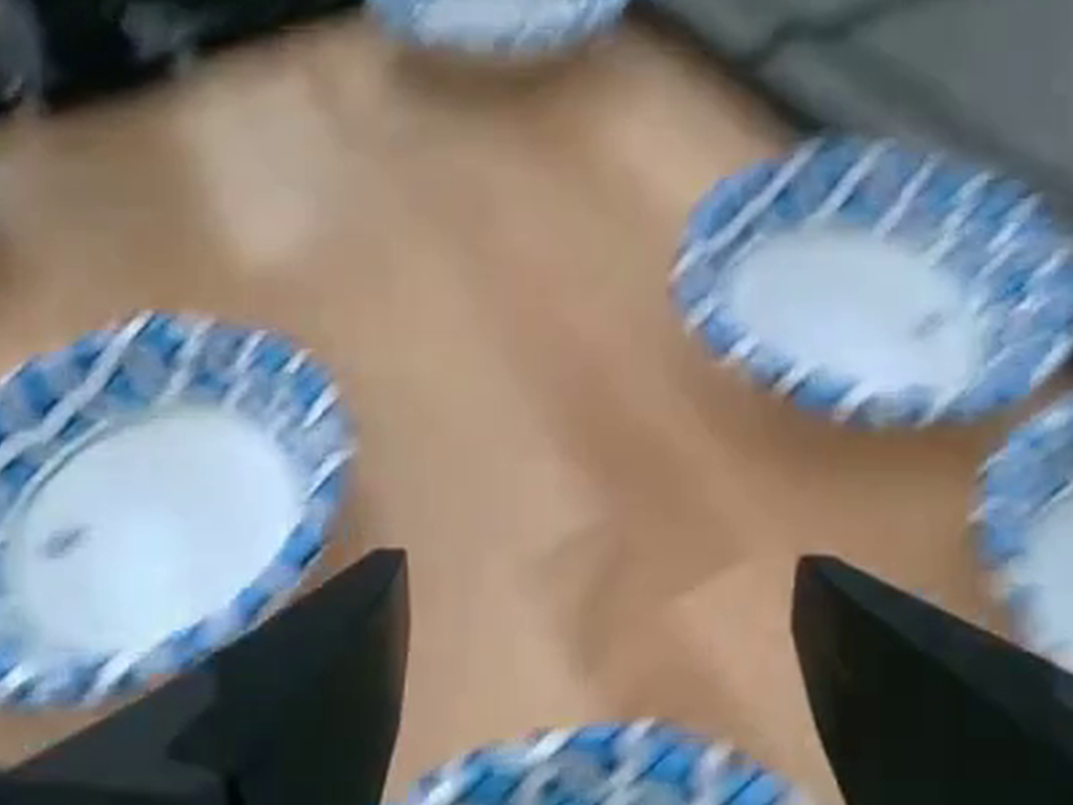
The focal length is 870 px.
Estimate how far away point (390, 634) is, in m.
0.090
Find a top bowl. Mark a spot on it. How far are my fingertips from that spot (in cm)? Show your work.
Where the fingertips would meet: pixel (618, 590), depth ≈ 10.9 cm
Top bowl: pixel (502, 4), depth ≈ 64.7 cm
Ahead = object depth − fingertip depth = 64.7 − 10.9 = 53.8 cm
Right of the fingertips ≈ -3.4 cm
Down from the fingertips ≈ -34.7 cm
Straight-line distance = √(ahead² + right² + down²) = √(53.8² + (-3.4)² + (-34.7)²) = 64.1 cm
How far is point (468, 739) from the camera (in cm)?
33.7
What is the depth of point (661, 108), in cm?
57.8
